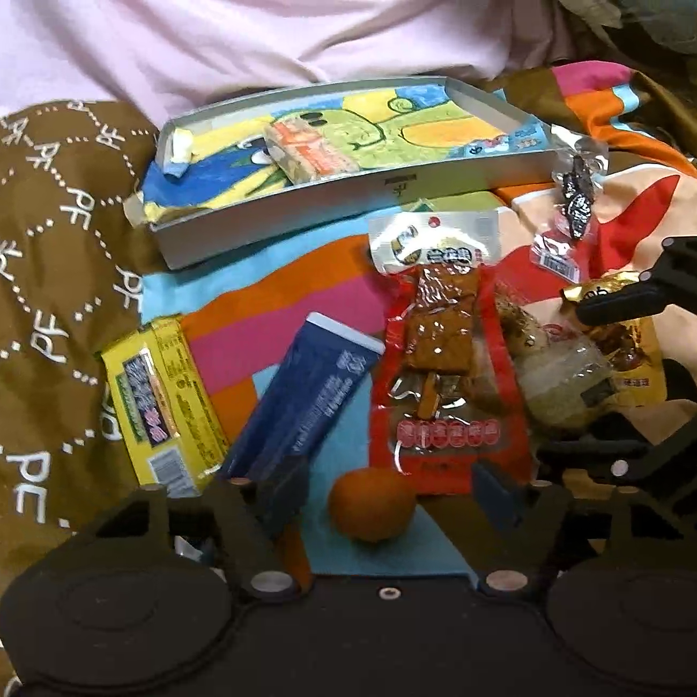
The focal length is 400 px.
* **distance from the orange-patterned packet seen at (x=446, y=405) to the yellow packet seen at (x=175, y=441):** 5.3 inches.
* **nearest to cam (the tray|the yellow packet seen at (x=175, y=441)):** The yellow packet.
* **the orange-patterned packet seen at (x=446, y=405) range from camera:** 7.9 inches.
